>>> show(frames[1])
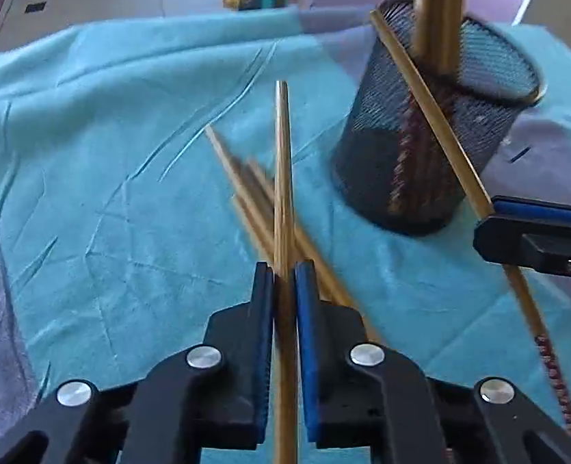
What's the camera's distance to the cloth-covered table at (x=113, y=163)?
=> Roughly 20.4 cm.
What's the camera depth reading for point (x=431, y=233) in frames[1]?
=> Roughly 21.6 cm.
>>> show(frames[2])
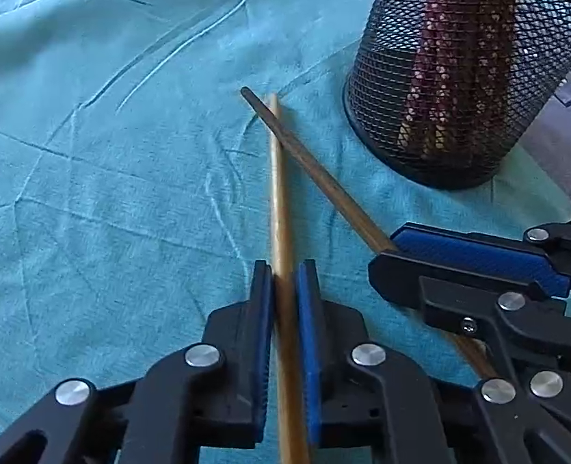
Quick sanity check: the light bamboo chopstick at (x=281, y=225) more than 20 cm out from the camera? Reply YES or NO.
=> NO.
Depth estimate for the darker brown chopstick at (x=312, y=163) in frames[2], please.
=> Roughly 15.1 cm.
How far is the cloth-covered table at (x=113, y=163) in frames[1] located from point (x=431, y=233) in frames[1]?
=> Roughly 17.1 cm.
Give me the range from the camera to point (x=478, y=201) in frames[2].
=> Roughly 15.9 cm.
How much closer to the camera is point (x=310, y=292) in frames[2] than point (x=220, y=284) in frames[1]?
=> 7.3 cm.
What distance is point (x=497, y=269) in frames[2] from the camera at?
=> Roughly 11.2 cm.
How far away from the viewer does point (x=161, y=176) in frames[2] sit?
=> Roughly 14.3 cm.
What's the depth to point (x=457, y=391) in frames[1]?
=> Roughly 7.7 cm.
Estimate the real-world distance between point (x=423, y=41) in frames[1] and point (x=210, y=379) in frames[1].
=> Roughly 17.8 cm.
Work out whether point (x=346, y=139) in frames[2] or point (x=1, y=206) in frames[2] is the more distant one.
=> Point (x=346, y=139) in frames[2].
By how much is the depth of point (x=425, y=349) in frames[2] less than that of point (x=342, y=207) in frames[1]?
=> 9.0 cm.
